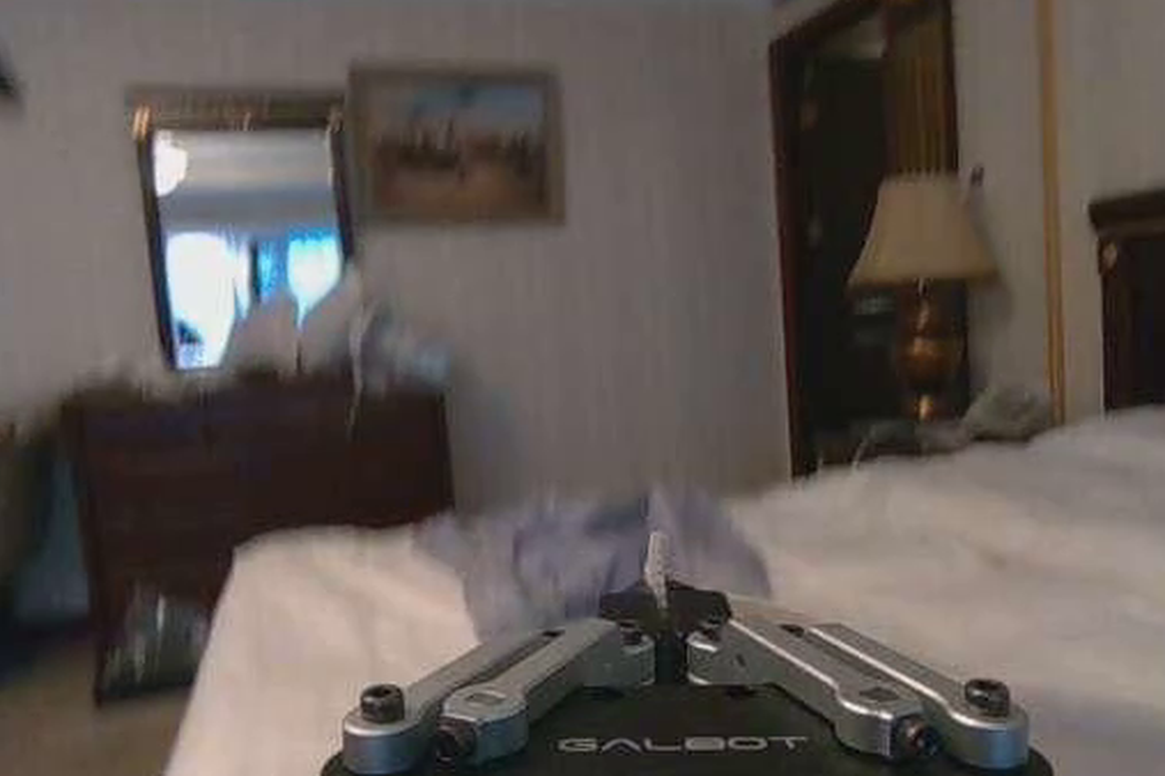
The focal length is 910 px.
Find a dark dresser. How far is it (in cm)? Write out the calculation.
Position in the image: (184, 478)
Edge pixels: (83, 543), (450, 498)
Span in the image = sqrt((450 - 83)^2 + (543 - 498)^2) = 370 px
Physical span: about 114.1 cm
Depth = focal length * physical span / span in the image = 910 * 114.1 / 370 = 280.6 cm
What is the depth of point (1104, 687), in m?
0.831
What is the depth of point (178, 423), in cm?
284.2
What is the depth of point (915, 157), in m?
3.023
